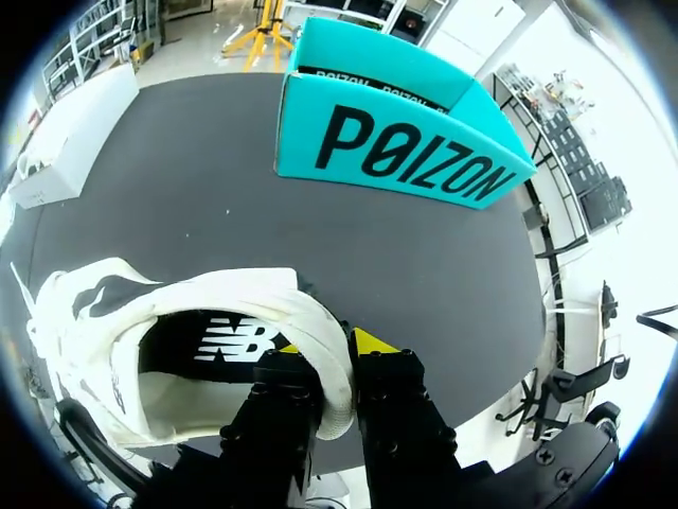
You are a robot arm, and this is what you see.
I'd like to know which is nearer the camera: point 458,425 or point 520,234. Point 458,425.
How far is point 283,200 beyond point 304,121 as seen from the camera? 0.077 metres.
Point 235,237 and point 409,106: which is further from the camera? Point 235,237.
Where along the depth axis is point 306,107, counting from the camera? 0.186 metres.
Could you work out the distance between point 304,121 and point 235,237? 0.154 metres.
